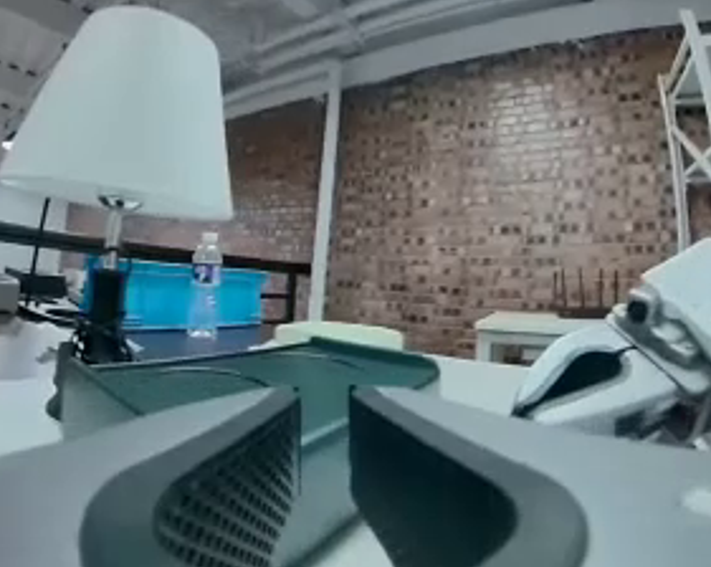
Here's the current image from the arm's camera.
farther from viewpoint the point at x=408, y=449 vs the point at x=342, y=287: The point at x=342, y=287
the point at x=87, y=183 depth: 22 centimetres
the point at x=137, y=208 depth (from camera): 34 centimetres
